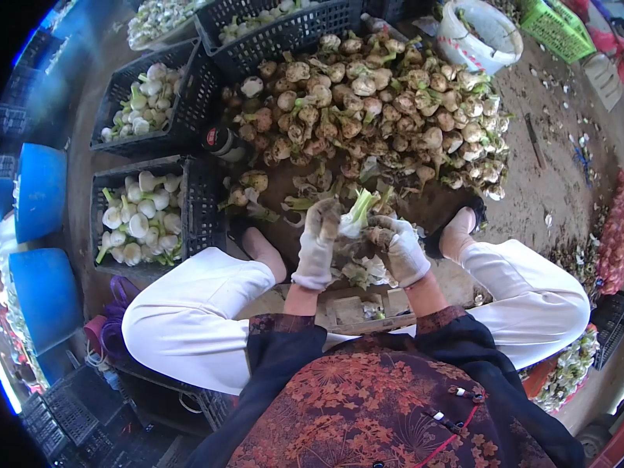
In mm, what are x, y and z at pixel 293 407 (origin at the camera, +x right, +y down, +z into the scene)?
(-27, 193, 221)

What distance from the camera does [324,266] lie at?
359 mm

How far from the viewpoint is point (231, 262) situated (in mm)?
526

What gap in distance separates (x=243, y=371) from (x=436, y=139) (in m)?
0.647

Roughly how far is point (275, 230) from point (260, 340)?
37.6cm

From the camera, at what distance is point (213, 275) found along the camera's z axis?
0.452m

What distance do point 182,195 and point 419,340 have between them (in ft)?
1.793

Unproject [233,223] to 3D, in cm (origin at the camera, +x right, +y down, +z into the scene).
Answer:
(-23.4, -3.2, 69.1)

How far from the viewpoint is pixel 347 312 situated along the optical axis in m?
0.694

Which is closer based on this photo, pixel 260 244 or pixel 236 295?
pixel 236 295

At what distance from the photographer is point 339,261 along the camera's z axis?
65.4cm

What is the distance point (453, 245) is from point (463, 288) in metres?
0.223

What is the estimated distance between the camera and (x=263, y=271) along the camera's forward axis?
54.7 centimetres

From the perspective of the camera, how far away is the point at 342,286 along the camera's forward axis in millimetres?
675

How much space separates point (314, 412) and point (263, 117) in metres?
0.610

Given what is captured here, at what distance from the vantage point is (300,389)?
0.246 metres

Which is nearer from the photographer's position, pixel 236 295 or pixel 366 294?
pixel 236 295

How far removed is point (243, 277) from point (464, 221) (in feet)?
1.848

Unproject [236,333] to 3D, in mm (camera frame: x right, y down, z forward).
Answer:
(-129, 161, 362)

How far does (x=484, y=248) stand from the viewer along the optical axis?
0.444m
